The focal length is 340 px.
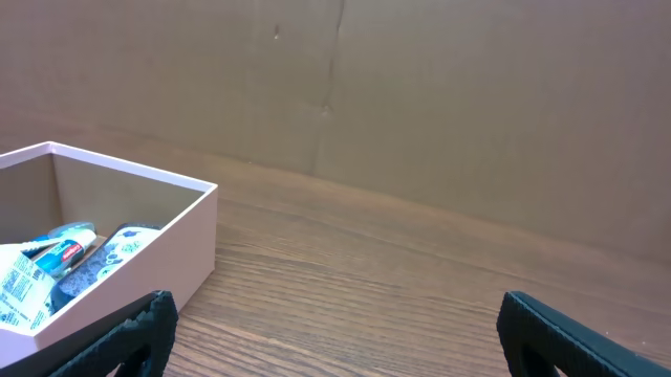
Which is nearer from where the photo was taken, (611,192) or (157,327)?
(157,327)

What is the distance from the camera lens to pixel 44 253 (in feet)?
1.000

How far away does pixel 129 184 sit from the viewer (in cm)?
34.5

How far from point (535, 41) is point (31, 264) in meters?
0.648

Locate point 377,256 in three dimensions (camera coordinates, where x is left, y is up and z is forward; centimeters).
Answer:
(-6.1, -9.2, 45.3)

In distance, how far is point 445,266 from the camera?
46.0 centimetres

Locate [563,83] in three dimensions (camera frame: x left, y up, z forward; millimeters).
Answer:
(-353, 159, 514)

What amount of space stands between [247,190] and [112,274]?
34.6 centimetres

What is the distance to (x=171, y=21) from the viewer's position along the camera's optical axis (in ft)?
1.872

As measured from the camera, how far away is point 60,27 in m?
0.606

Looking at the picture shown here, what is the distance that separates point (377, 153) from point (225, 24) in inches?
13.18

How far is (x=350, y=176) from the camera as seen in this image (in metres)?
0.634

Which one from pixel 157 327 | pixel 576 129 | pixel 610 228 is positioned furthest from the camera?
pixel 610 228

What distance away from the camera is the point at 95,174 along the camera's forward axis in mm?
346

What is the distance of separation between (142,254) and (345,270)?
0.239m

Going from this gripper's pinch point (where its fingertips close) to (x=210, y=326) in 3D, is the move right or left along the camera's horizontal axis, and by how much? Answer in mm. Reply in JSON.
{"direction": "left", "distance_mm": 110}

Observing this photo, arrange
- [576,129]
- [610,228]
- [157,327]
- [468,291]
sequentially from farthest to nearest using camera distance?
[610,228], [576,129], [468,291], [157,327]

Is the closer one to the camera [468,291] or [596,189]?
[468,291]

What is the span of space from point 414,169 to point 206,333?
17.11 inches

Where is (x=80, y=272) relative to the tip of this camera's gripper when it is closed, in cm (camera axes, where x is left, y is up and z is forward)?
(20.4, -3.5, 17.8)

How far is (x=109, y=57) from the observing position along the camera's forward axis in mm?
613

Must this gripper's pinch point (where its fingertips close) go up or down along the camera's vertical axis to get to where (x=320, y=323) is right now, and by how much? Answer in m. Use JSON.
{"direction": "down", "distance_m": 0.098}

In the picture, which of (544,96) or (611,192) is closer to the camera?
(544,96)

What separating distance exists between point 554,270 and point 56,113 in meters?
0.947

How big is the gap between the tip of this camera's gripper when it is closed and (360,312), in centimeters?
27.9

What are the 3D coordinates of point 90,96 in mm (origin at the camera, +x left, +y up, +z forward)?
(469, 175, 654)

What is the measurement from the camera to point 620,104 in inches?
20.22
